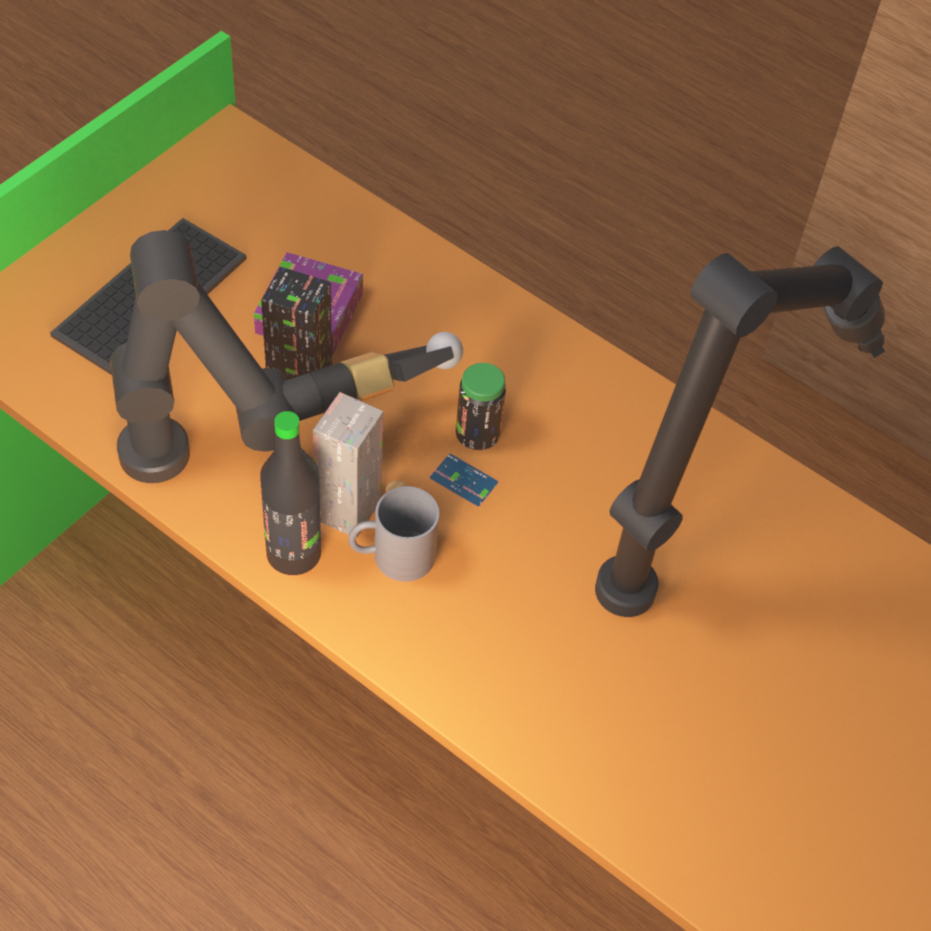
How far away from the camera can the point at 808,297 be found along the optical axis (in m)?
1.834

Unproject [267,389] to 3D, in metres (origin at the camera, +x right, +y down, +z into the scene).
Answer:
(-0.261, -0.100, 2.094)

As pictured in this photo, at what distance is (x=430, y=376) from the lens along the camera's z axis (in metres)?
2.388

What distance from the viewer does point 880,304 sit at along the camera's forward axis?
2.015 m

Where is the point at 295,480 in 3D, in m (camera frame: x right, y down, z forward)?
(-0.215, 0.019, 2.010)

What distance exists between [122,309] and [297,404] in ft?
1.438

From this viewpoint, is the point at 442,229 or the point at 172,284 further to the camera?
the point at 442,229

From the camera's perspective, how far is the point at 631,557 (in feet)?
6.804

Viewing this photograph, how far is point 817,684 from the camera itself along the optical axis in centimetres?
212.4

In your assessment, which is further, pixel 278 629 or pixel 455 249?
pixel 278 629

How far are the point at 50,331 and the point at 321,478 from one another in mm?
537

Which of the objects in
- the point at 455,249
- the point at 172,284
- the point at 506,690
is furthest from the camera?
the point at 455,249

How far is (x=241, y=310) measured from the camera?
244.1 centimetres

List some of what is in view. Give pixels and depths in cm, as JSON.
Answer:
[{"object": "mug", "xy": [402, 520], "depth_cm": 220.3}, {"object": "jar", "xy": [480, 406], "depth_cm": 222.2}]

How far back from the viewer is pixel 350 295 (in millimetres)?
2408

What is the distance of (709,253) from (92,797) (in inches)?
70.36

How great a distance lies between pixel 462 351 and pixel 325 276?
12.60 inches

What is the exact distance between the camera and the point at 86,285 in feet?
8.044
